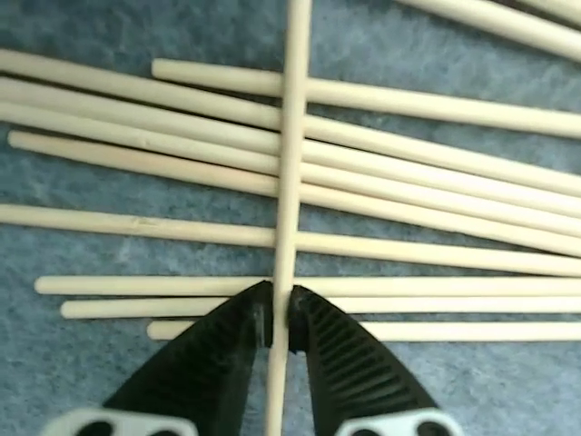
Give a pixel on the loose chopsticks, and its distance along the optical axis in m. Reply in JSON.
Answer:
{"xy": [408, 154], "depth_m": 0.108}

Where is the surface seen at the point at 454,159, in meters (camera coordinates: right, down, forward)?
(0.040, -0.016, 0.108)

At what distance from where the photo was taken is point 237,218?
0.390 ft

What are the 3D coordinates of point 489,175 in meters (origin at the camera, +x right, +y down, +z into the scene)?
(0.051, -0.011, 0.110)

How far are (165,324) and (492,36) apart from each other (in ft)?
0.396

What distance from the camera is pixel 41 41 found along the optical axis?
10.7cm

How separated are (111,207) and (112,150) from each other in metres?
0.018

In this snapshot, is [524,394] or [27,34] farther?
[524,394]

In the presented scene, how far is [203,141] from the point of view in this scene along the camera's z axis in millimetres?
109

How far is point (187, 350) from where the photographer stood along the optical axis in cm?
9.3

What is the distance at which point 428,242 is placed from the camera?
11.9 centimetres

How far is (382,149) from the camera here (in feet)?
0.354

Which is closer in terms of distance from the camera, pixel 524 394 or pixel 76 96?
pixel 76 96

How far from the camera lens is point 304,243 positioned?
11.7cm

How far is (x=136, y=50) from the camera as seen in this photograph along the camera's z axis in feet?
0.350

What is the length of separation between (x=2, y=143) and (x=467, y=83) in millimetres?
128

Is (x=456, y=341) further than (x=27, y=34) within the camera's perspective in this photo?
Yes

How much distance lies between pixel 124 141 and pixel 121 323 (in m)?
0.058
